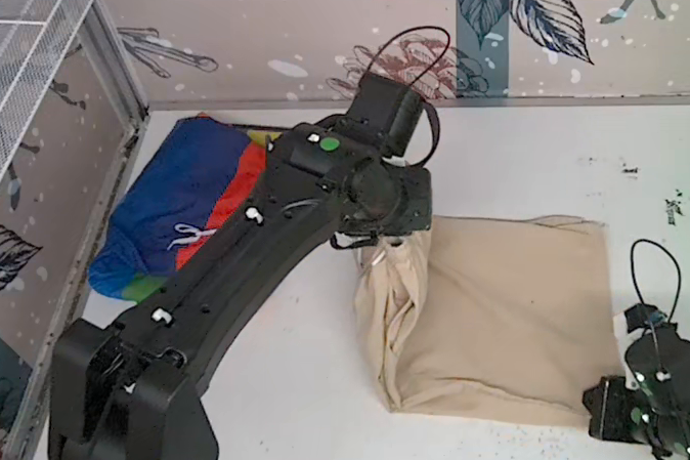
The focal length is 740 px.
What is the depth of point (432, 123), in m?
0.698
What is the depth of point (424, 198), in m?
0.766
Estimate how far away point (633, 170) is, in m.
1.158
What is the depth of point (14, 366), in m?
0.955
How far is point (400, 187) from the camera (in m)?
0.738
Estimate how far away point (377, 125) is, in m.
0.658
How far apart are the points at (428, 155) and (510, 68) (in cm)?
57.3
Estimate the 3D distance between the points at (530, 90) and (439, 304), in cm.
44.5
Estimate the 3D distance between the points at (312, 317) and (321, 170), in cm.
46.2
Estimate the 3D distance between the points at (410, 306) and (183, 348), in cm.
38.5
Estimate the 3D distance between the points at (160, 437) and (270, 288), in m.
0.132
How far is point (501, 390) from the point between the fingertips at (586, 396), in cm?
10.1
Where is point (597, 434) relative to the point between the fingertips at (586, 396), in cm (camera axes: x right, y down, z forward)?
-0.8, 0.6, -11.0
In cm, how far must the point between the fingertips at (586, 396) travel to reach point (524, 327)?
12.3
